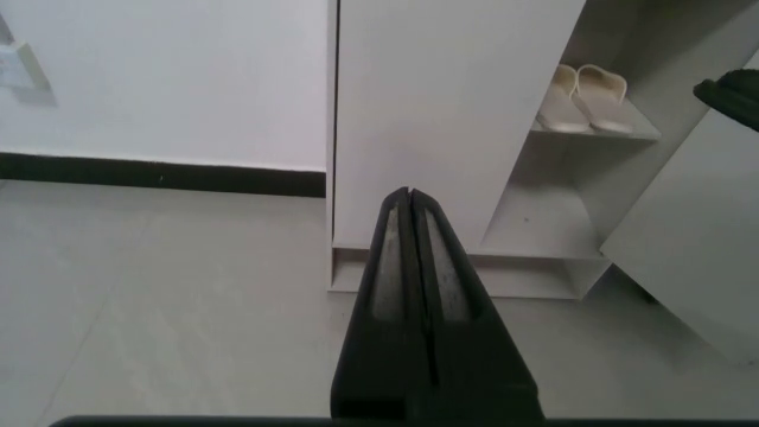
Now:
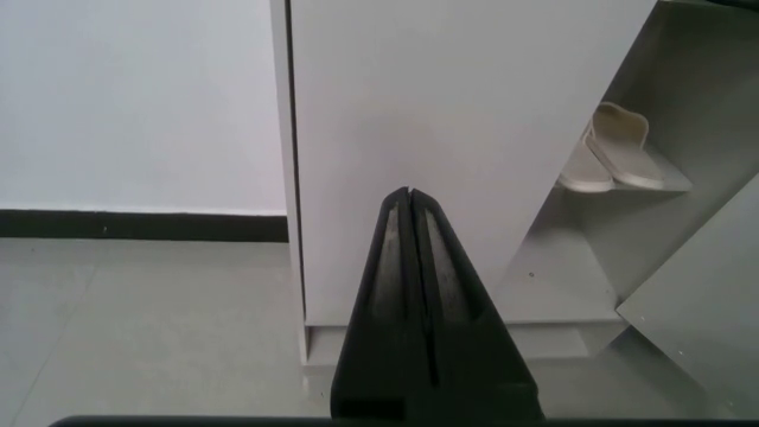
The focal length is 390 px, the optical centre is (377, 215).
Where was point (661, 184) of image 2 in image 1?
[630, 129]
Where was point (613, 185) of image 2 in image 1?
[591, 129]
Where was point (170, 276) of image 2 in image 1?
[216, 219]
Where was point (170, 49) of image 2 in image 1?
[232, 18]
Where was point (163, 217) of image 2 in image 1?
[211, 169]
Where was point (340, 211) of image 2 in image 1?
[372, 130]
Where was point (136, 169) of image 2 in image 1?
[194, 124]
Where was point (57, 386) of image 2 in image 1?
[129, 296]
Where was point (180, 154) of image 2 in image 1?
[231, 112]
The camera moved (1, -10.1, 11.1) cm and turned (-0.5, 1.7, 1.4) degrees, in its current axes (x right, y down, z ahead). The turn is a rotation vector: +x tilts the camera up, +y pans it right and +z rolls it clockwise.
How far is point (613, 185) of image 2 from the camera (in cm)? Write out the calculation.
Same point in image 1: (591, 129)
Lens distortion: small
Without the rotation = (591, 129) rotated by (0.5, -1.7, -1.4) degrees = (574, 122)
Shift in y = 122 - 185 = -63 px
Pixels from centre = 122 - 215 = -93 px
Depth = (focal length × move down - pixels from centre × move ahead) / shift = (390 × (-10.1) - (-93) × 11.1) / (-63) = (-3939 - (-1032.3)) / (-63) = -2906.7 / (-63) = 46.1 cm
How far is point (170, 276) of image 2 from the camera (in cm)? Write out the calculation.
Same point in image 1: (216, 219)
Lens distortion: small
Without the rotation = (216, 219) rotated by (0.5, -1.7, -1.4) degrees = (202, 220)
Shift in y = 220 - 276 = -56 px
Pixels from centre = 220 - 215 = 5 px
Depth = (focal length × move down - pixels from centre × move ahead) / shift = (390 × (-10.1) - 5 × 11.1) / (-56) = (-3939 - 55.5) / (-56) = -3994.5 / (-56) = 71.3 cm
